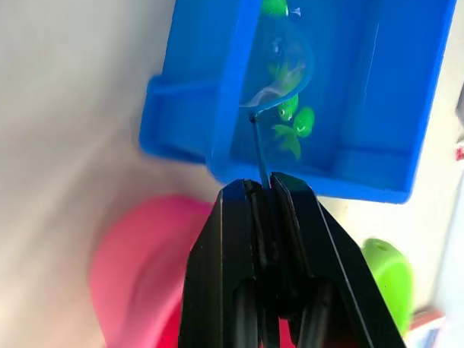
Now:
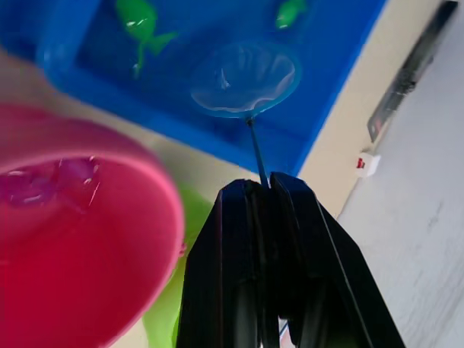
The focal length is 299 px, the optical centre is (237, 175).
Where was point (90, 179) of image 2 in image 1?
hidden
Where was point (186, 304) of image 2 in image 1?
on the gripper
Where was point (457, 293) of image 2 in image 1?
out of view
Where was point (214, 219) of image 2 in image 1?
on the gripper
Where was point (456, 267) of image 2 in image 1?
out of view
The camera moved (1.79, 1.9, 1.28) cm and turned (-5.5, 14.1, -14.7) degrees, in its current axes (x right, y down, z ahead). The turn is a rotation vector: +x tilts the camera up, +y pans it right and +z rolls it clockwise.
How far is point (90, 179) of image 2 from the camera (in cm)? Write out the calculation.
Match in image 1: hidden, so can't triangulate
Depth by eye ≈ 16.8 cm
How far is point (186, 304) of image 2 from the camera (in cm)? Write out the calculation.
Match in image 1: it moves with the camera, so can't triangulate
Depth by eye ≈ 5.7 cm
